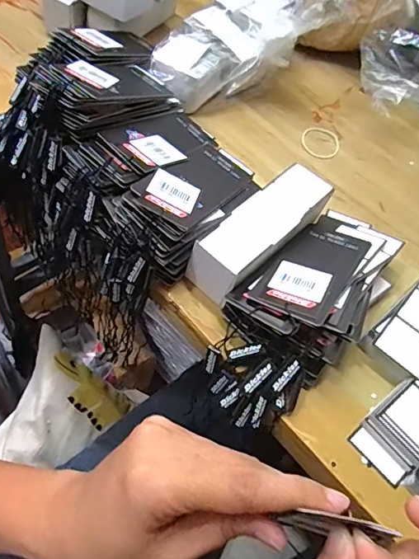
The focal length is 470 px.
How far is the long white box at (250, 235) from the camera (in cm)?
35.3
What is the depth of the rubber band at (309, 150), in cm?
45.2
